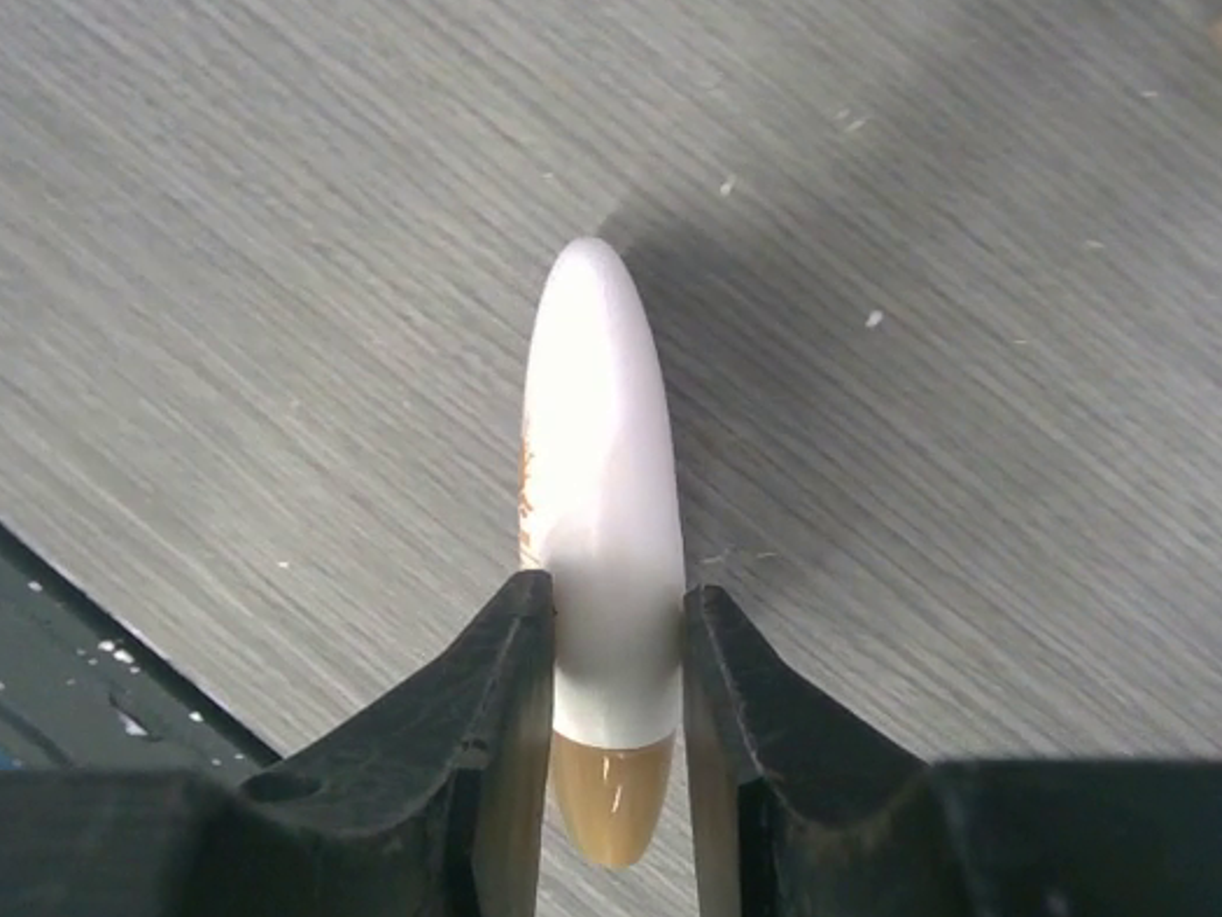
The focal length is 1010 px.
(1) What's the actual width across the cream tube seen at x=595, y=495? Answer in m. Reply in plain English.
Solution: The cream tube seen at x=595, y=495 is roughly 0.024 metres across.
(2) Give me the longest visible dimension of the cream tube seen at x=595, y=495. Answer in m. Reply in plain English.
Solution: Tip to tip, the cream tube seen at x=595, y=495 measures about 0.102 metres.
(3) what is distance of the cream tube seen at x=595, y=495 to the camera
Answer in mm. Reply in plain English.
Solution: The camera sees the cream tube seen at x=595, y=495 at a depth of 149 millimetres.
